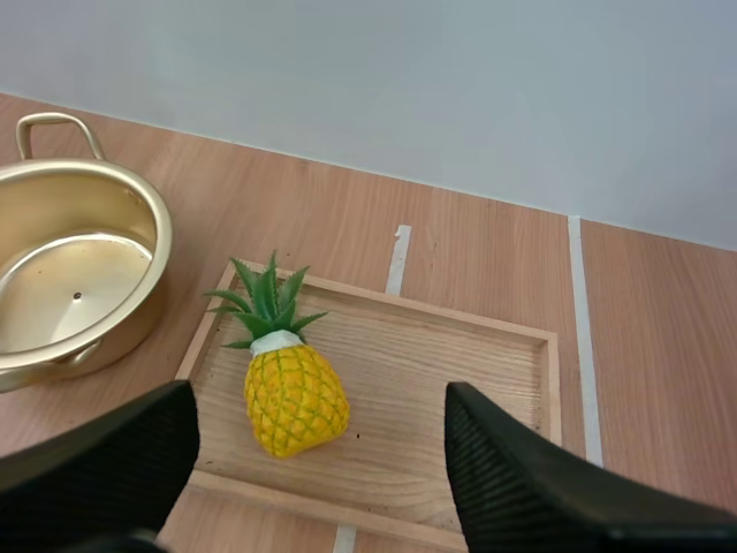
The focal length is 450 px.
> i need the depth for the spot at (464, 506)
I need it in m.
0.095
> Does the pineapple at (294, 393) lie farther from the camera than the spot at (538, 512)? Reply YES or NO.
YES
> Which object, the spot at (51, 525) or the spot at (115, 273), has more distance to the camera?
spot at (115, 273)
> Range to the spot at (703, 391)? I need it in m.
0.356
